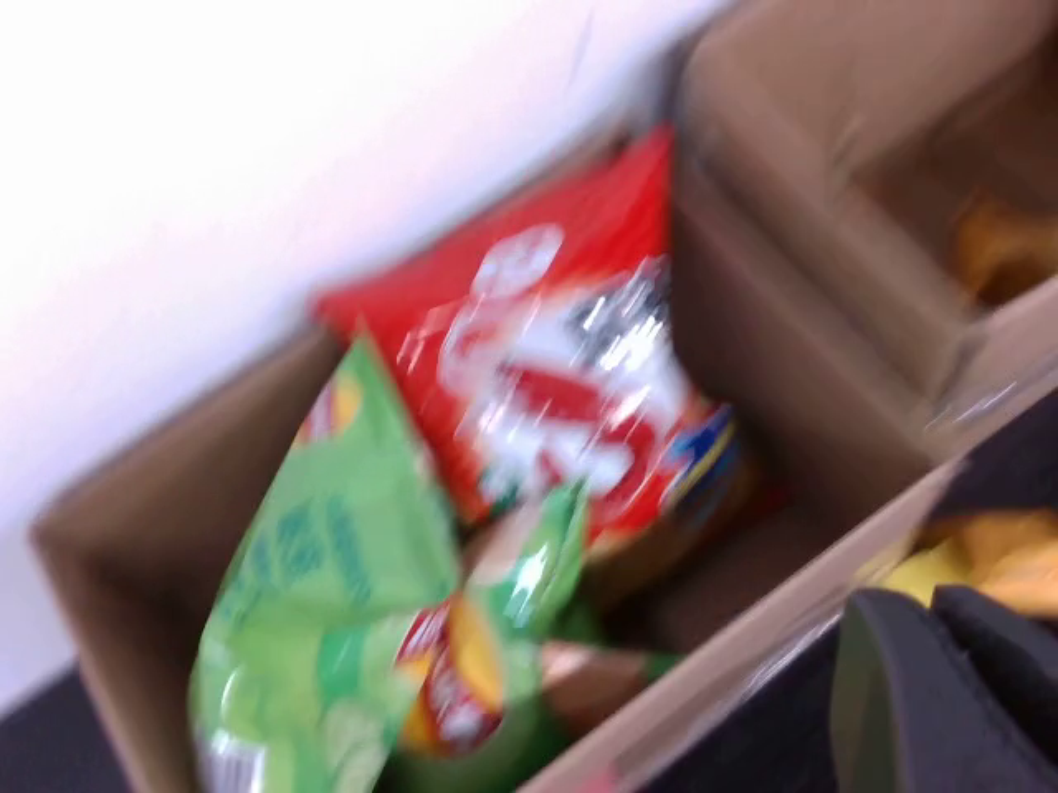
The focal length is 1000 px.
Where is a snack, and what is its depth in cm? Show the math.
Position in the image: (523, 331)
Edges: (489, 214), (640, 532)
Apparent size = sqrt((640 - 489)^2 + (532 - 214)^2) = 352 px
Physical size: about 15.8 cm
Distance = focal length * physical size / apparent size = 1000 * 15.8 / 352 = 44.9 cm
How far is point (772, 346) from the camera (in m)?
0.440
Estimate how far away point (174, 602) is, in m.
0.501
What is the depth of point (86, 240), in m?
0.343
